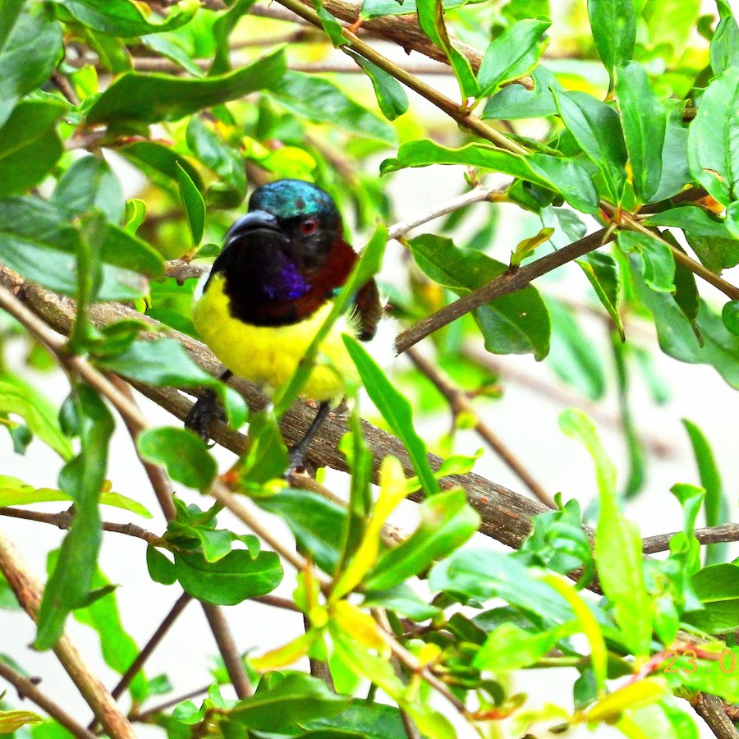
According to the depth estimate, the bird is 42.6 centimetres from the camera.
